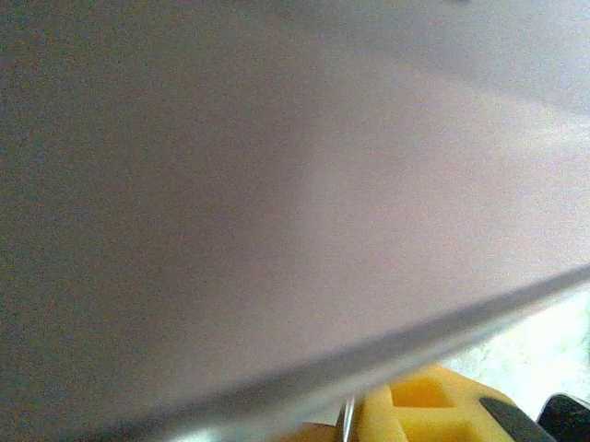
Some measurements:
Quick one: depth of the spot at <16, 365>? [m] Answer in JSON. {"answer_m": 0.08}
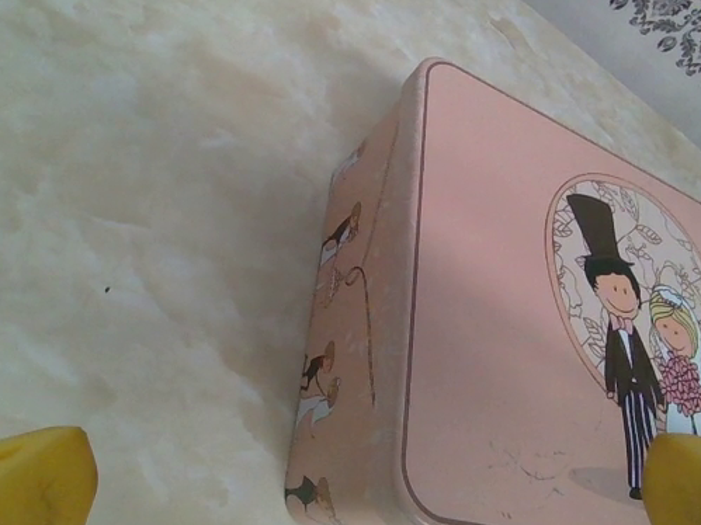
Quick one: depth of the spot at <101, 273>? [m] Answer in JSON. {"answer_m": 0.21}
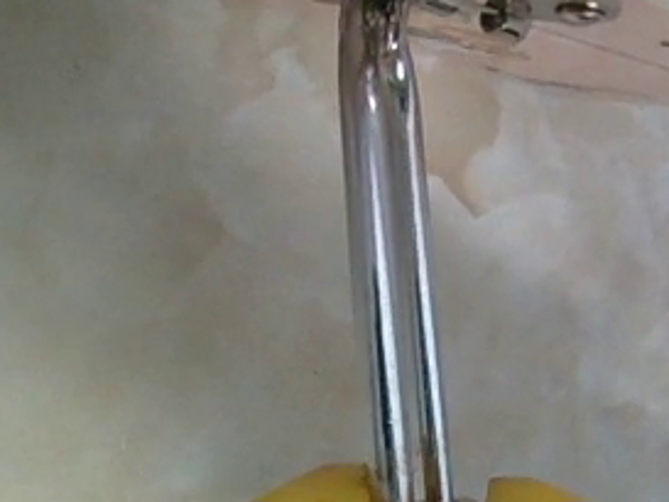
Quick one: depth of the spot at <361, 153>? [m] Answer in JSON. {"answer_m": 0.09}
